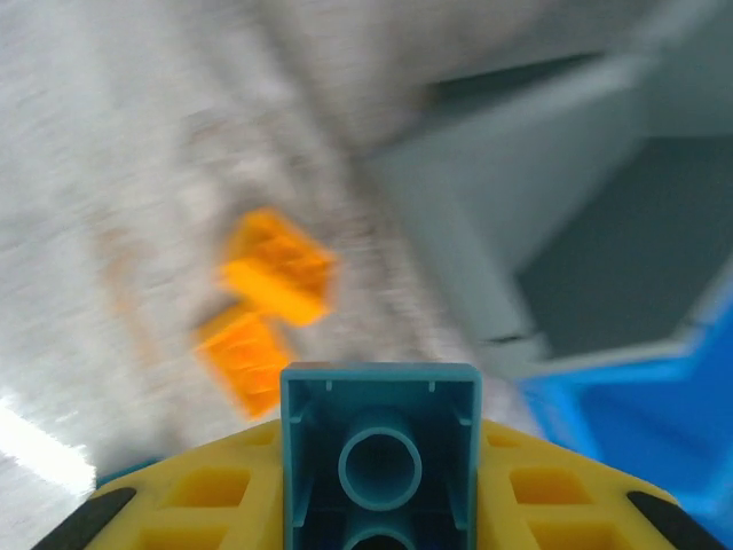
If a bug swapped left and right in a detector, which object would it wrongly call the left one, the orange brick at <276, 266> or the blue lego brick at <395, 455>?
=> the blue lego brick
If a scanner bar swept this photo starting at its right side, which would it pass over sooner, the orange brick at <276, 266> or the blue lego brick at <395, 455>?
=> the blue lego brick
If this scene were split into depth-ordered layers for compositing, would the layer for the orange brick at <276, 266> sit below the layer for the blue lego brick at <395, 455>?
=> yes
